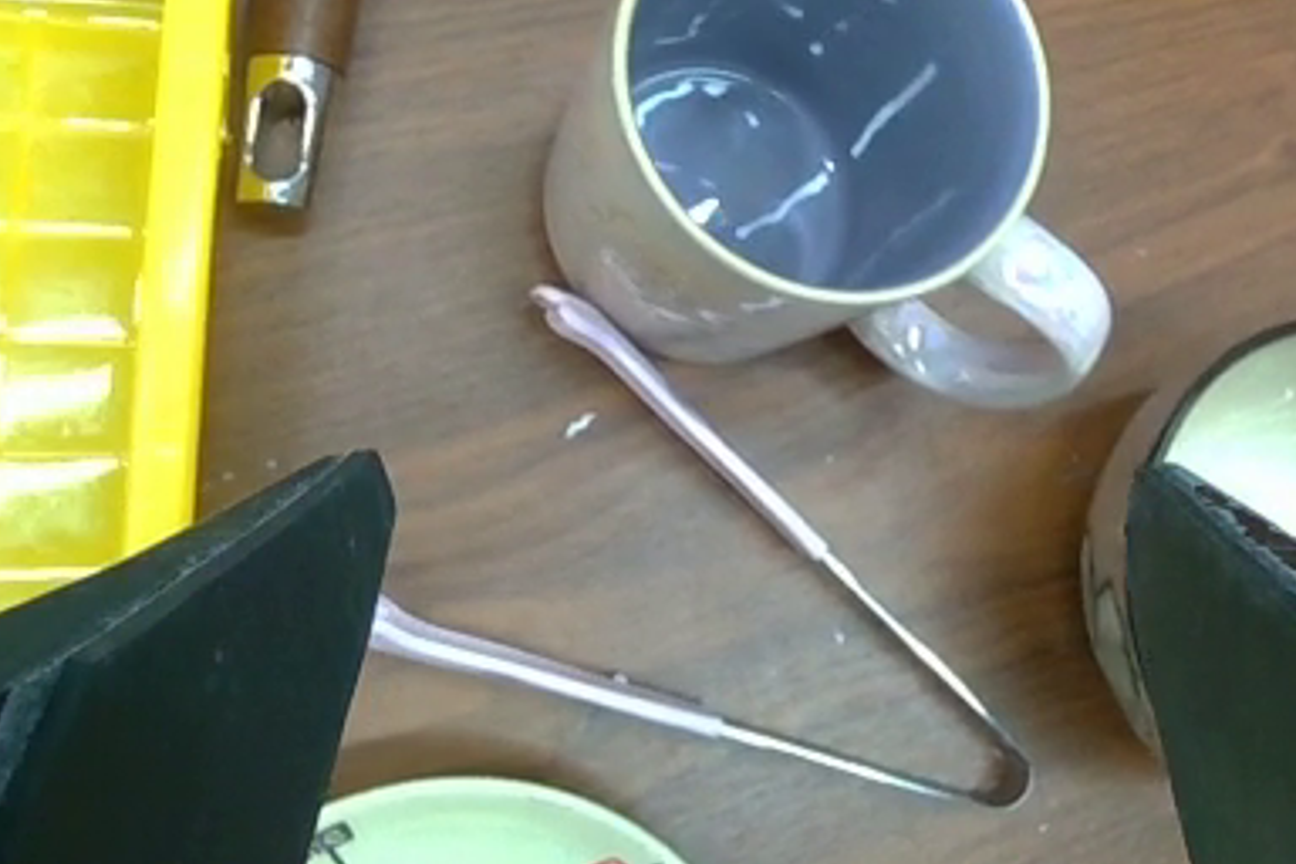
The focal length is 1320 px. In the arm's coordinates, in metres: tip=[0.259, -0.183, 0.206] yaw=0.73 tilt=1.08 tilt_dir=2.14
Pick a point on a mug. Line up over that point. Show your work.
Mug: at (808, 123)
Spot straight below the gripper: (558, 529)
Gap right in the picture ≈ 0.058 m
Gap up in the picture ≈ 0.107 m
Picture right, in the arm's axes = (cos(yaw), sin(yaw)) = (cos(0.73), sin(0.73)) = (0.745, 0.667)
Picture up, in the arm's axes = (-sin(yaw), cos(yaw)) = (-0.667, 0.745)
Move = gap right × picture right + gap up × picture up = 0.058 × (0.745, 0.667) + 0.107 × (-0.667, 0.745) = (-0.028, 0.118) m
New position = tip + move = (0.259, -0.183) + (-0.028, 0.118) = (0.231, -0.065) m
Distance to move = √((-0.028)² + 0.118²) = 0.121 m
Lined up before the move (within 0.02 m)? 0.121 ≥ 0.02, so no
